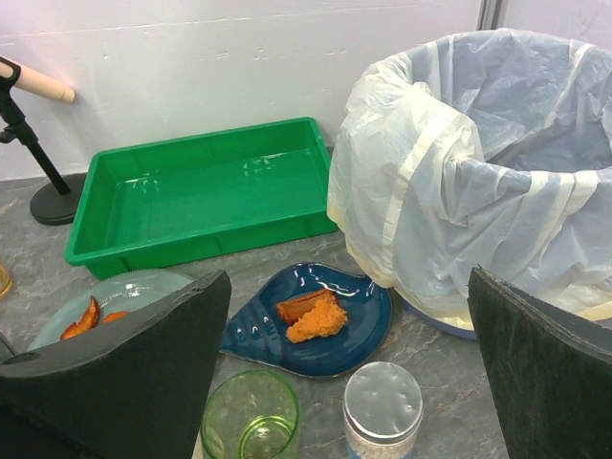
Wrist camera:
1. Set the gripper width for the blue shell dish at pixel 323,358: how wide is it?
16.8 cm.
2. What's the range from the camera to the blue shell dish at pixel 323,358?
46.8 cm.
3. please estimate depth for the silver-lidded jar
29.6 cm.
